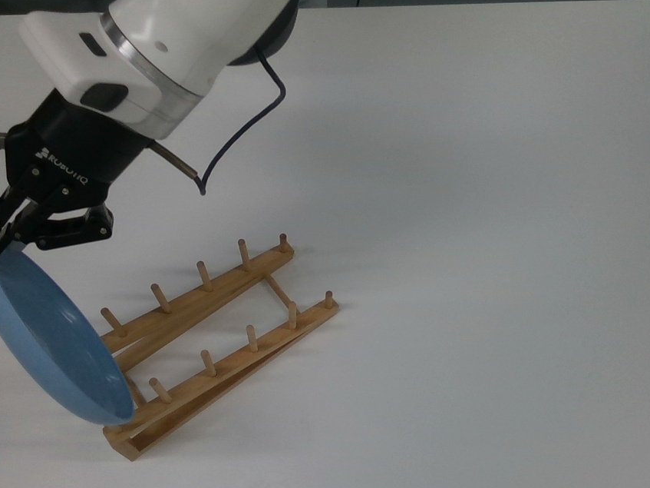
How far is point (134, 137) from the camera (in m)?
0.503
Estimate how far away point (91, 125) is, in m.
0.481
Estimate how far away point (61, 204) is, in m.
0.526
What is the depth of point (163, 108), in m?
0.482
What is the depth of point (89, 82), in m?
0.425
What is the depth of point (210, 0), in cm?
44.4
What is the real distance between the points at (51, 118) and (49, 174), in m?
0.052
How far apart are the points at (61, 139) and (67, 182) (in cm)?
4.9
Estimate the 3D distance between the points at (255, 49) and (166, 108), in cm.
13.3
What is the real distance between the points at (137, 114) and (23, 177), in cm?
10.9
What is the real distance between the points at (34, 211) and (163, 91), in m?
0.150
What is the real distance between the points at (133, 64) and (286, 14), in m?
0.170
